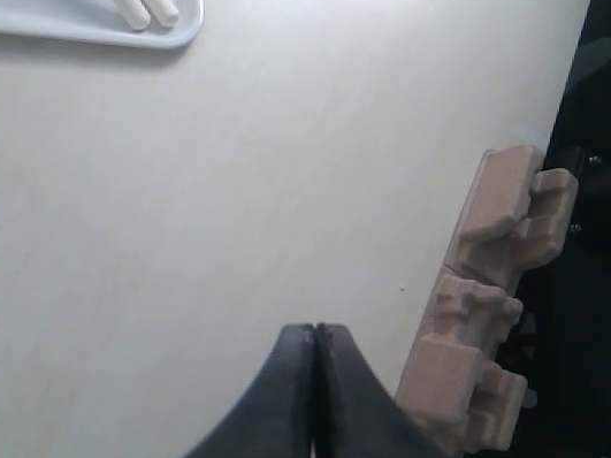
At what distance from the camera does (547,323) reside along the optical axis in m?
0.469

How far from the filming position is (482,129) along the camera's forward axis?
0.476m

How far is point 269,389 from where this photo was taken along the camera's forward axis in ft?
0.291

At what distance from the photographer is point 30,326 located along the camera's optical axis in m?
0.320

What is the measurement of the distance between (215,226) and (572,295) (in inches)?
11.64

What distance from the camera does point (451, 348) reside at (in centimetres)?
38.2

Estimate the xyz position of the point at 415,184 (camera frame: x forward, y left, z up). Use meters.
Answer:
(0.439, -0.086, 0.035)

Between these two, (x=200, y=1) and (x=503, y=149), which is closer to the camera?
(x=200, y=1)

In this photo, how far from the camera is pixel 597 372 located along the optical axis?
0.491m

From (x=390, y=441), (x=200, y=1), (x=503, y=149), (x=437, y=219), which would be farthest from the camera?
(x=503, y=149)

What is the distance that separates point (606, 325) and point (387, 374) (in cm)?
21.2

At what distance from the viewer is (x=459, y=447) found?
0.386 metres

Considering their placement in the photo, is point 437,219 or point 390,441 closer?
point 390,441

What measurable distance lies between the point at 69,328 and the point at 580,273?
380mm

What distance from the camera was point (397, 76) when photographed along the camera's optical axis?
17.82 inches

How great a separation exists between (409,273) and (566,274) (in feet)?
0.451

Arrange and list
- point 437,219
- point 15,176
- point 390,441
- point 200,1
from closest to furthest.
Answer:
point 390,441 < point 15,176 < point 200,1 < point 437,219

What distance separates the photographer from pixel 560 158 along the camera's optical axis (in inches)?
19.31

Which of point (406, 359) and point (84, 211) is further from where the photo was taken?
point (406, 359)

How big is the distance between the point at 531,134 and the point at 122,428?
39.7cm

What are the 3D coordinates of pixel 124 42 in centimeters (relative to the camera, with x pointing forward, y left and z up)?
(37.0, 11.7, 12.2)

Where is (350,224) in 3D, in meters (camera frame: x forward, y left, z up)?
(0.411, -0.033, 0.003)

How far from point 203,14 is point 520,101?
28.4cm
